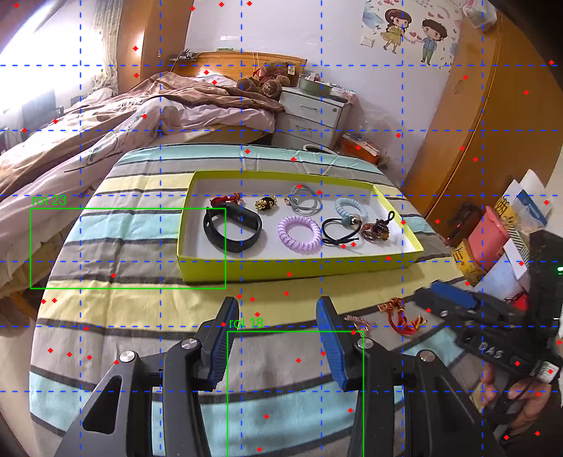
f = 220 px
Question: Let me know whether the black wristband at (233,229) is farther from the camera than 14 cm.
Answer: Yes.

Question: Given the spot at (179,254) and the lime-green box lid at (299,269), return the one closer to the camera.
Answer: The spot at (179,254).

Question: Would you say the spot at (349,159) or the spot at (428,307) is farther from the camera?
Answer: The spot at (349,159).

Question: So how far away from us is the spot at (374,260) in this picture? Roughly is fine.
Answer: 21 cm.

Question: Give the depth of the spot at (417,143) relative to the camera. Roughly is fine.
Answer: 127 cm.

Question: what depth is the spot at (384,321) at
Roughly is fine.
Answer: 19 cm.

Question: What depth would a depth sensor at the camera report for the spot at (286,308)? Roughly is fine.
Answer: 19 cm.

